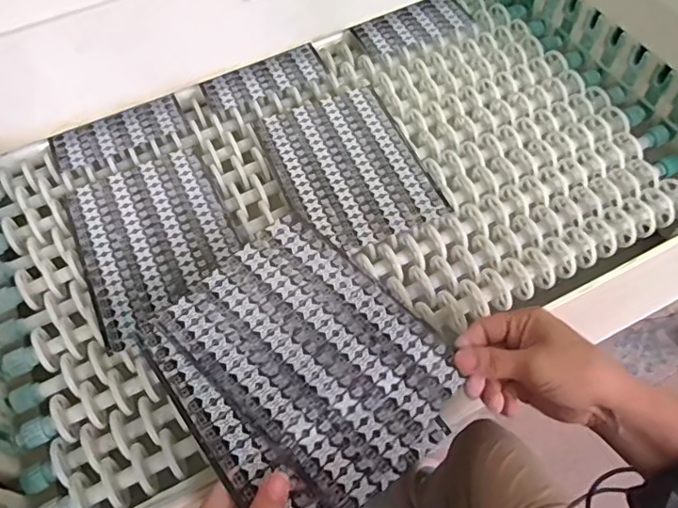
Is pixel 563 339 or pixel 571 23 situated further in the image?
pixel 571 23

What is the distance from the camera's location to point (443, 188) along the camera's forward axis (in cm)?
54.3

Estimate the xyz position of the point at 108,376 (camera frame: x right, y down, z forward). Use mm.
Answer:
(-197, 105, 468)

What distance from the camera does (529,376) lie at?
0.378 m

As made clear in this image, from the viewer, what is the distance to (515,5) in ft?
2.369

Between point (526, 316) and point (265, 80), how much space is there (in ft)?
1.332

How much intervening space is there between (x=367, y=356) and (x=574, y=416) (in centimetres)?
15.4

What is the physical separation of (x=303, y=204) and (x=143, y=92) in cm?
23.6

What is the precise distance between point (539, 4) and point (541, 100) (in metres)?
0.162

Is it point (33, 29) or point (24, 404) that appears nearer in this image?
point (24, 404)

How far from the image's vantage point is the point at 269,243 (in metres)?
0.443

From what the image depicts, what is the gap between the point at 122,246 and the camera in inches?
20.58

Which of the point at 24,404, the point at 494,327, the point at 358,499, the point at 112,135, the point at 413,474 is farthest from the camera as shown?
the point at 413,474

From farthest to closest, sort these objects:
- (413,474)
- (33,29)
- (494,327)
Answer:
(413,474), (33,29), (494,327)

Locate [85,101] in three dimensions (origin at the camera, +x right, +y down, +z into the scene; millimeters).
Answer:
(-273, -164, 587)

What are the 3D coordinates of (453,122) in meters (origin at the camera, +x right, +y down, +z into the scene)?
(0.128, -0.147, 0.611)

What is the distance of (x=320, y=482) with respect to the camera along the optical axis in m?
0.360

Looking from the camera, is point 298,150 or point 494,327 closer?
point 494,327

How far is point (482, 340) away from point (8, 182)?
50.9 centimetres

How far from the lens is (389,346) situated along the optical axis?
0.404m

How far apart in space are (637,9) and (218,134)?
0.462 metres

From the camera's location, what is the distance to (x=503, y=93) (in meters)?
0.628

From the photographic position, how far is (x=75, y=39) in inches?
21.30
